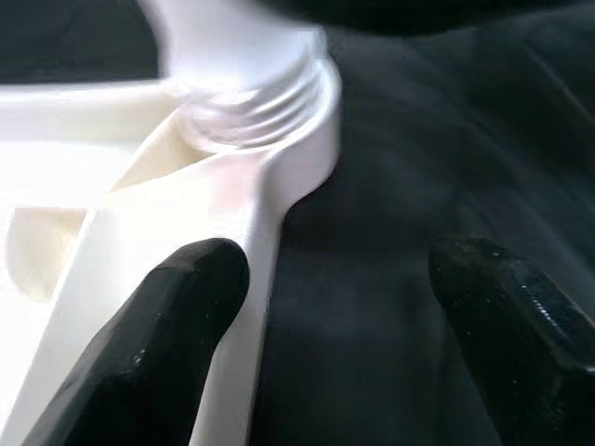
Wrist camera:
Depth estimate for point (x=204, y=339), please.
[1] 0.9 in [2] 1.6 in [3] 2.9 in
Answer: 3
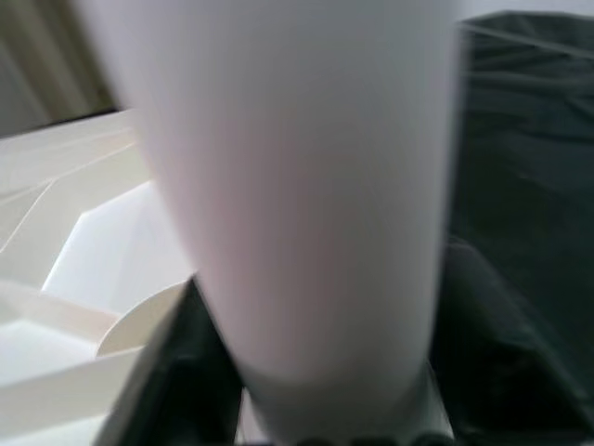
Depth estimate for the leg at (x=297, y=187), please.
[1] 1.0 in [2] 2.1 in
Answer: 2
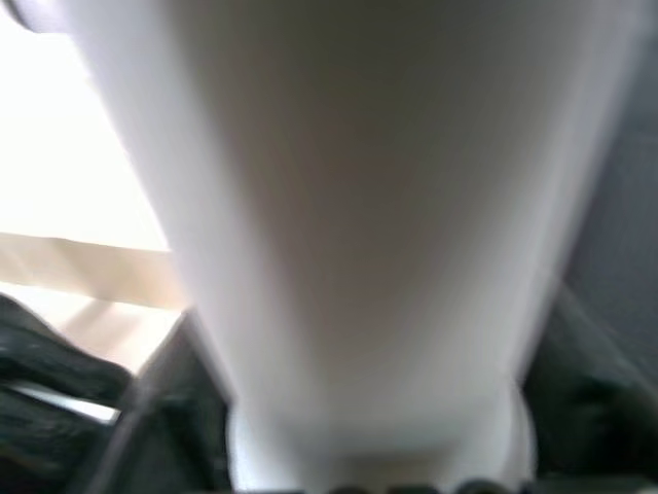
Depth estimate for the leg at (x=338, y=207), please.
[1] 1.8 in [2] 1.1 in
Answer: 1
